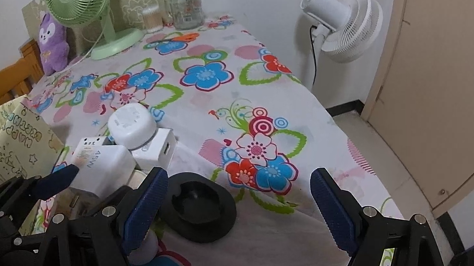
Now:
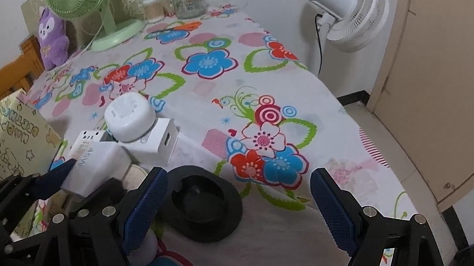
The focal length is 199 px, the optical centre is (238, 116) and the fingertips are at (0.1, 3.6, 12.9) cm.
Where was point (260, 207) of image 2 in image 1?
[253, 211]
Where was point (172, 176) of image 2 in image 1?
[172, 181]
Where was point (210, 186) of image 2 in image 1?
[207, 191]
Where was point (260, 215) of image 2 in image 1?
[253, 218]
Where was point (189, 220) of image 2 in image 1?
[188, 221]
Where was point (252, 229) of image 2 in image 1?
[246, 230]
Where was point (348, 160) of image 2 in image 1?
[336, 168]
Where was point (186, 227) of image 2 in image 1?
[184, 228]
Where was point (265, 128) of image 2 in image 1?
[258, 138]
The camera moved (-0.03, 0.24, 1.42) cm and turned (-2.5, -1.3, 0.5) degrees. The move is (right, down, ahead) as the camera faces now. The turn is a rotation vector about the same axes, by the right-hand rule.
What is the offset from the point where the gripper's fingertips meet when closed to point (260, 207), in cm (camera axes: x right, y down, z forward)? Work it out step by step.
Match in image 1: (253, 211)
Lens distortion: small
Without the rotation = (253, 211) rotated by (2.5, 1.3, -0.5) degrees = (258, 201)
Parallax in y = 201 − 207 = -6 px, too small to triangulate
Depth ≈ 13.2 cm
Right of the camera ≈ 1.6 cm
Down from the camera ≈ 6.6 cm
From the fingertips = (right, down, depth) − fingertips = (1.6, 6.6, 13.2) − (0.1, 3.6, 12.9) = (1.5, 3.0, 0.3) cm
Between the fingers? no
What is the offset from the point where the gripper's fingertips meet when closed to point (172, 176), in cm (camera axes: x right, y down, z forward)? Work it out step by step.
Match in image 1: (172, 181)
Lens distortion: small
Without the rotation = (172, 181) rotated by (2.5, 1.3, -0.5) degrees = (178, 172)
Parallax in x = 178 − 172 = 6 px, too small to triangulate
Depth ≈ 14.7 cm
Right of the camera ≈ -5.2 cm
Down from the camera ≈ 4.8 cm
From the fingertips = (right, down, depth) − fingertips = (-5.2, 4.8, 14.7) − (0.1, 3.6, 12.9) = (-5.3, 1.2, 1.8) cm
Between the fingers? no
